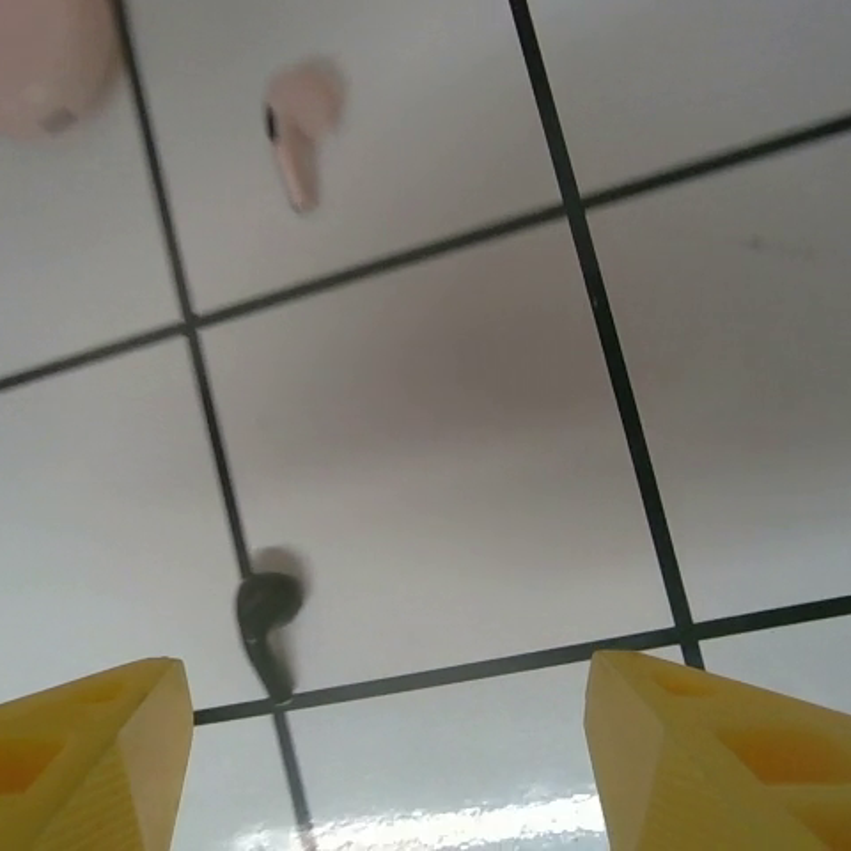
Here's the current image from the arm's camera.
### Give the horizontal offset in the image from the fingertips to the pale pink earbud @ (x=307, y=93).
0.018 m left or so.

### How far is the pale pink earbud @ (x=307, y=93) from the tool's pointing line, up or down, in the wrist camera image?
0.071 m up in the tool frame.

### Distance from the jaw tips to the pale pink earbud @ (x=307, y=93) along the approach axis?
0.120 m.

